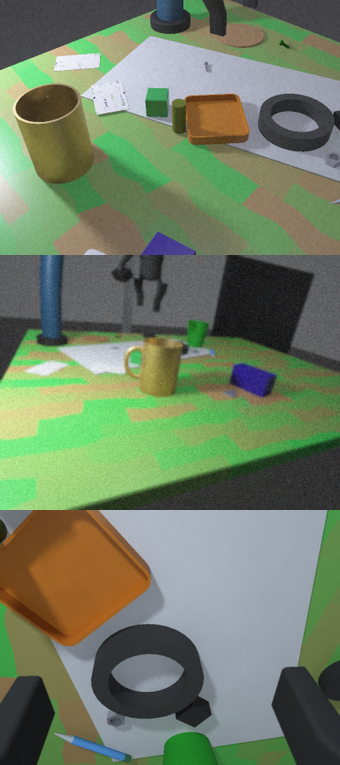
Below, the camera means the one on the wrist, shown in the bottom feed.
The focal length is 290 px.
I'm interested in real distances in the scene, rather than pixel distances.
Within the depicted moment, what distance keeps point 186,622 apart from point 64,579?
0.358 ft

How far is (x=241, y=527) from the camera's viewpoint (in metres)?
0.214

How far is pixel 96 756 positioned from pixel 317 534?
1.196ft

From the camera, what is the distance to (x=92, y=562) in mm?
218

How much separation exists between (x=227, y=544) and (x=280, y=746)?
0.321 m

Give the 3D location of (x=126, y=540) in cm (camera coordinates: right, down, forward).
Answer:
(-3.2, -7.2, 21.3)

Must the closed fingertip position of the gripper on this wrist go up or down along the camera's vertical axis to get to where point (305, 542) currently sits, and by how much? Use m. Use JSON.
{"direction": "up", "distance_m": 0.096}

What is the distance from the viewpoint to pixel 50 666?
28.7 centimetres

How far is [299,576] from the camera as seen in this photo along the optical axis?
243 mm

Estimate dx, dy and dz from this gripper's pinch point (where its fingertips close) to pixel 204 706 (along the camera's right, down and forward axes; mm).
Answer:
(41, 57, 212)

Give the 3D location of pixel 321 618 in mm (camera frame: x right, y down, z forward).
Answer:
(145, -19, 276)

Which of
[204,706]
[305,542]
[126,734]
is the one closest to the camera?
[305,542]

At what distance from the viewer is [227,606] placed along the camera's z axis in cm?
25.6

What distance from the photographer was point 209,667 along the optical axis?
0.988 feet

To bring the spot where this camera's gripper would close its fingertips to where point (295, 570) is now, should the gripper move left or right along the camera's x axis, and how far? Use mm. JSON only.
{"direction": "right", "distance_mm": 107}

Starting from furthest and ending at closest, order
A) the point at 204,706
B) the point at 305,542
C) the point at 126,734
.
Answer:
the point at 126,734 > the point at 204,706 > the point at 305,542

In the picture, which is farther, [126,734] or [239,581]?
[126,734]

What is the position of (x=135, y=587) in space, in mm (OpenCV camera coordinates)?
(-28, -41, 234)

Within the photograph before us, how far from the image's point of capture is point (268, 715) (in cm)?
36.1

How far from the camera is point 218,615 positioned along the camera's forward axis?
0.261m

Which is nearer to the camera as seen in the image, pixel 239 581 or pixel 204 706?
pixel 239 581

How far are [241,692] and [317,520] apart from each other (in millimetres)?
192

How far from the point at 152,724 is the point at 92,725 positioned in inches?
2.86

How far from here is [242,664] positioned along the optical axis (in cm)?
30.3

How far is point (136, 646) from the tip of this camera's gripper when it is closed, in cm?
13.9

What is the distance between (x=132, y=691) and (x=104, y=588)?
126 mm

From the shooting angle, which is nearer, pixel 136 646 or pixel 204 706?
pixel 136 646
